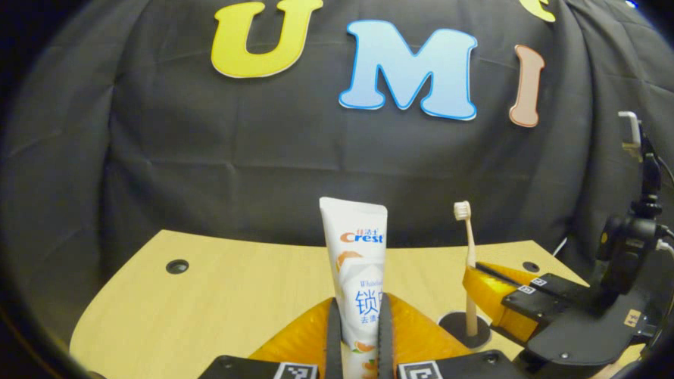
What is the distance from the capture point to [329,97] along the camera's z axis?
2.186ft

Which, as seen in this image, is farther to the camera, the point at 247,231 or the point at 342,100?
the point at 247,231

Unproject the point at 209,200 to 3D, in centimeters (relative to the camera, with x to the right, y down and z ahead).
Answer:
(-44.0, 4.2, 75.0)

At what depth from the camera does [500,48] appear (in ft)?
1.88

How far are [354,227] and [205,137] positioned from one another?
0.75 meters

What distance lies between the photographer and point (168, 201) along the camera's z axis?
742 mm

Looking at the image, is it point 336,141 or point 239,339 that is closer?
point 239,339

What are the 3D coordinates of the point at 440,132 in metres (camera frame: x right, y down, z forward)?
(0.323, -0.207, 0.696)

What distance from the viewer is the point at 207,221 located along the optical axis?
774 mm

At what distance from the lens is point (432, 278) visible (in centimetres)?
51.0

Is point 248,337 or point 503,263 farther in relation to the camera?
point 503,263

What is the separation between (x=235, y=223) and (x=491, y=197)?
0.92m

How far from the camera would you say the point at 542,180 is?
0.74m

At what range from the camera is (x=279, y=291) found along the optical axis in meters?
0.46

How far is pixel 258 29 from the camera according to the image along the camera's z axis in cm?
58.1

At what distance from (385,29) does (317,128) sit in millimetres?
433

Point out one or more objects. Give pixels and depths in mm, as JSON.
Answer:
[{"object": "toothpaste", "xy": [357, 278], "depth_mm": 108}]

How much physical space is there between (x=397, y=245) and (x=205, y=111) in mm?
829
